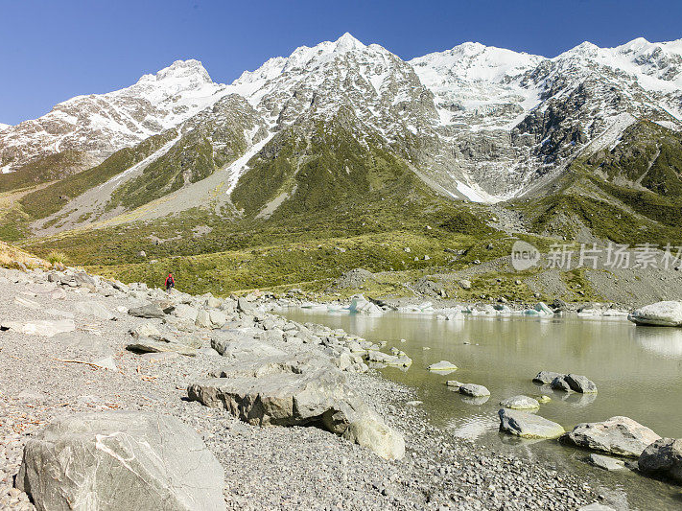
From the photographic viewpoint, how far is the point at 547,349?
3564 cm

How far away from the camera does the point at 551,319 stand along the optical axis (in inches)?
2504

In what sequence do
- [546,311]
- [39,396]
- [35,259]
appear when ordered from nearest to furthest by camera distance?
[39,396] → [35,259] → [546,311]

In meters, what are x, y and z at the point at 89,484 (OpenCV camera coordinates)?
(-4.19, 3.84, 6.15)

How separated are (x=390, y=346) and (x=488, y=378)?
12.0 metres

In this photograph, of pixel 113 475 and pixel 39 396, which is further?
pixel 39 396

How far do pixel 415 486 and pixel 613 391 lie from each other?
18311 mm

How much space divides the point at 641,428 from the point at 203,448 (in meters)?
16.7

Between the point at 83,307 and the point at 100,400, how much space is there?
1561cm

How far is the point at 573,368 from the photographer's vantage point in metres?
27.9

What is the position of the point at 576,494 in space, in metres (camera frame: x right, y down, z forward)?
(7.16, 7.27, 11.21)

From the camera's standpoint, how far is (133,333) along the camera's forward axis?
791 inches

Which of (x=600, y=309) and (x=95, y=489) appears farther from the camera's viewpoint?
(x=600, y=309)

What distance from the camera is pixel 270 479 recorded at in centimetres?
944

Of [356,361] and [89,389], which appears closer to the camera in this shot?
[89,389]

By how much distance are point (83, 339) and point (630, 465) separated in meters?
22.7

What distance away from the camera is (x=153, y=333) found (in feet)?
66.3

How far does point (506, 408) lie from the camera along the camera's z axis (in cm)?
1767

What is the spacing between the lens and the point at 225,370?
15.2m

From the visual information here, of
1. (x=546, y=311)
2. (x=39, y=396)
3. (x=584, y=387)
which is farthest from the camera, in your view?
(x=546, y=311)

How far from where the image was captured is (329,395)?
1315 cm

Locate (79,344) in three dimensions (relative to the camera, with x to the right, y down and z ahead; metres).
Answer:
(-11.54, 3.96, 16.24)

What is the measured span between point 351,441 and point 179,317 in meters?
20.1
